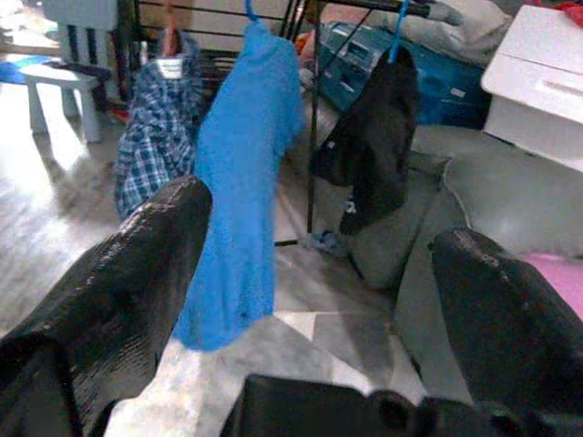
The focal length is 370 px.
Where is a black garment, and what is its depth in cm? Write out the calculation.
Pixel: (373, 147)
Edges: (329, 134), (410, 146)
Size in the image = sqrt((410 - 329)**2 + (146 - 134)**2) = 82 px
Actual size ~ 14.7 cm
Depth = focal length * actual size / size in the image = 370 * 14.7 / 82 = 66.3 cm
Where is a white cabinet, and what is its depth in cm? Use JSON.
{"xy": [537, 74], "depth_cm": 80.3}
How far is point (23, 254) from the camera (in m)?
1.094
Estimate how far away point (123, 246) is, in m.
0.067
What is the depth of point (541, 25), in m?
0.797
